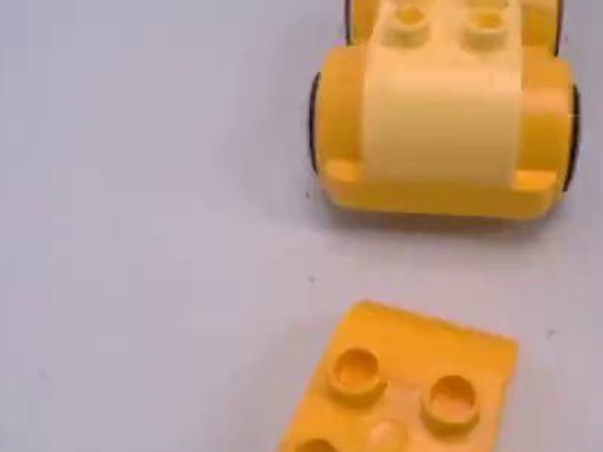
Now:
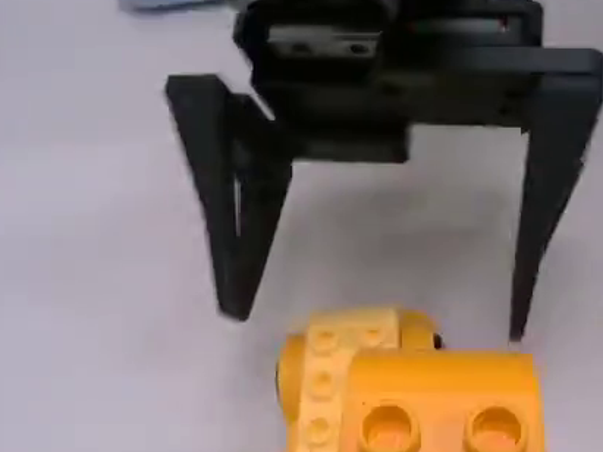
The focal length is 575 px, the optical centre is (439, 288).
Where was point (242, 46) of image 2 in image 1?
moved
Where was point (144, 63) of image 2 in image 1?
out of view
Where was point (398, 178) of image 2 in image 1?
out of view
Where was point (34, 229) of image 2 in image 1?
out of view
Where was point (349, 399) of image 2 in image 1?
moved
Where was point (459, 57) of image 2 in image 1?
out of view
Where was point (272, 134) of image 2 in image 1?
out of view
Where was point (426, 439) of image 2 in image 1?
moved
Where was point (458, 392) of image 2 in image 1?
moved
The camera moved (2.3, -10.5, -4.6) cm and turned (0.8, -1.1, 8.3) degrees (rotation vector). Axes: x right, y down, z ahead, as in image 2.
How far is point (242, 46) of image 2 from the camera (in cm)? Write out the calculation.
Match in image 1: it moved, so can't triangulate
Depth by eye ≈ 17.9 cm
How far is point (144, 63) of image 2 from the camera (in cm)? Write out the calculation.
Match in image 1: out of view, so can't triangulate
Depth by eye ≈ 37.8 cm
